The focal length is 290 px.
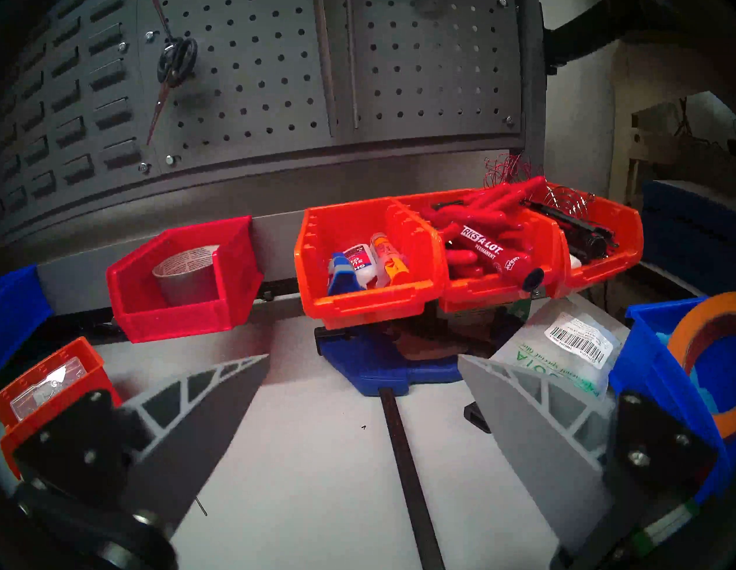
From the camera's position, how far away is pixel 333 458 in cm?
21.7

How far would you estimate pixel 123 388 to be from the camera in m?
0.30

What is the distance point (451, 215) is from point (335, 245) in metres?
0.14

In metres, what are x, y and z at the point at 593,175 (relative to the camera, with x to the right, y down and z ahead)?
(0.460, -0.222, 0.511)

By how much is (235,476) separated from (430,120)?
0.41 meters

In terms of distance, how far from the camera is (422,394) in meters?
0.27

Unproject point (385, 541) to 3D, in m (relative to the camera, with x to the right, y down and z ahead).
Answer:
(0.012, 0.165, 0.158)

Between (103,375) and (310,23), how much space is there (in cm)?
42.1

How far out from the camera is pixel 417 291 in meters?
0.21

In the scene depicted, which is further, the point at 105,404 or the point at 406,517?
the point at 406,517

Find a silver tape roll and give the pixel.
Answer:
(184, 271)

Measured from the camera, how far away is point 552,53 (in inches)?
11.40

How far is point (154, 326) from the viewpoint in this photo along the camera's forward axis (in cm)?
21.7

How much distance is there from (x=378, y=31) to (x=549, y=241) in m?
0.29

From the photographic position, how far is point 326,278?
0.23 meters

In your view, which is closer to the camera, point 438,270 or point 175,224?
point 438,270

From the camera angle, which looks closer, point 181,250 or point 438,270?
point 438,270

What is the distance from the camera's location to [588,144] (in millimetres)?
478
